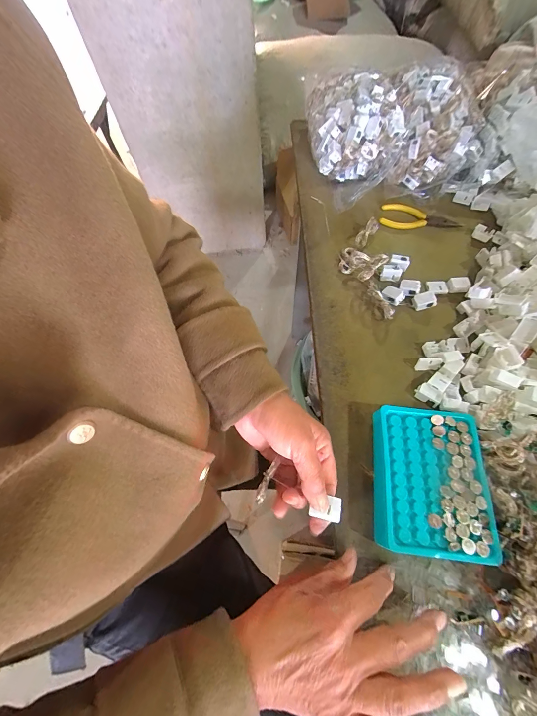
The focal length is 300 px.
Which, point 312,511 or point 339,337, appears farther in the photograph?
point 339,337

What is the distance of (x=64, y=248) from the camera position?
0.169m

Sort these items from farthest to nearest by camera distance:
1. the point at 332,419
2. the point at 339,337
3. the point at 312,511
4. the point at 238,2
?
the point at 238,2 → the point at 339,337 → the point at 332,419 → the point at 312,511

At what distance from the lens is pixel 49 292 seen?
17.1 centimetres

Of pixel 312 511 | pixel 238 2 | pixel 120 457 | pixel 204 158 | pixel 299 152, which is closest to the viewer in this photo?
pixel 120 457

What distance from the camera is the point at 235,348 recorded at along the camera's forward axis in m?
0.275

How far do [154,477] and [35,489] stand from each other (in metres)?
0.069

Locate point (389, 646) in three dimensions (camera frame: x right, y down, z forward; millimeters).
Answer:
(87, 209, 218)

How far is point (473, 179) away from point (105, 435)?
609 mm

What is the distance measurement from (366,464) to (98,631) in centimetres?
33.7

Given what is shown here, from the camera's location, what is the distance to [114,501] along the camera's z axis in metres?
0.196

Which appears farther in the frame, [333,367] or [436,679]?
[333,367]

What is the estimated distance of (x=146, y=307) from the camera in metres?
0.197

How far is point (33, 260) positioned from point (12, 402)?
0.077 metres

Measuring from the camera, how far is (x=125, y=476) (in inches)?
8.04

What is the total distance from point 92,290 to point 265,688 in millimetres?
301

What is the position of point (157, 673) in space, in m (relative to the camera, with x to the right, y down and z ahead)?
(-0.080, 0.226, 0.215)

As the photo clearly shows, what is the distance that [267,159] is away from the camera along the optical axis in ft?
4.492

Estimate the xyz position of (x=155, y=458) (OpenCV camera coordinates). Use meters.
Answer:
(-0.081, 0.072, 0.216)

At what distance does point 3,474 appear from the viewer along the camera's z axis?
11.9 cm

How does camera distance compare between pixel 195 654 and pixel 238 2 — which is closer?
pixel 195 654

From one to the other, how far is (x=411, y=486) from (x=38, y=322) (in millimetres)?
320

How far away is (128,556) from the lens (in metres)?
0.198
